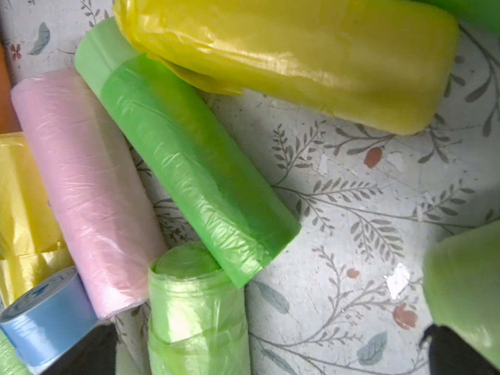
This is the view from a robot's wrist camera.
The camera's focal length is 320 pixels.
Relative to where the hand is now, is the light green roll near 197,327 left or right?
left
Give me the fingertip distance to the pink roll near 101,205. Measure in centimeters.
13.1
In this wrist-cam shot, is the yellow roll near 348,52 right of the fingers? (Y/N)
Y.
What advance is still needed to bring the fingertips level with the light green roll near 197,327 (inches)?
1.9
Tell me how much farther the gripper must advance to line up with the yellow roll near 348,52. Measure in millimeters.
65
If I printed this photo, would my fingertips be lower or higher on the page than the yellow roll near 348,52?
Lower.
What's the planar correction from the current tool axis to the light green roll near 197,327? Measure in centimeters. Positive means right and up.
-4.0, -5.6
